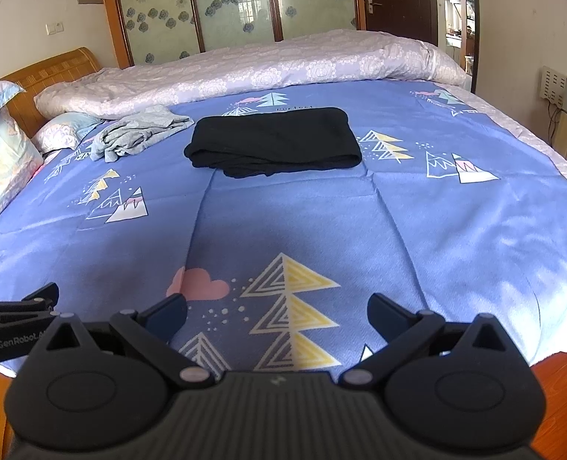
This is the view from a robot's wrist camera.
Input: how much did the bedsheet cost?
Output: Can't tell from the photo.
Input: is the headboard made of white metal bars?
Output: No, the headboard is brown and looks like wood.
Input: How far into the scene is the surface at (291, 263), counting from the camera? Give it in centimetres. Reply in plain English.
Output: The camera sees the surface at (291, 263) at a depth of 28.2 cm.
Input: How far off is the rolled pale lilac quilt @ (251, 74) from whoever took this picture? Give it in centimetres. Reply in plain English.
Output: Measured from the camera, the rolled pale lilac quilt @ (251, 74) is 82.8 cm away.
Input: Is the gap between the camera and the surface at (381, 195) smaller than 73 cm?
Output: yes
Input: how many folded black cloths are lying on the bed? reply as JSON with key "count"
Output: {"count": 1}
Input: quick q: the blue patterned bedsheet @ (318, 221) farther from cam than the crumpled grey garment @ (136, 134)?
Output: no
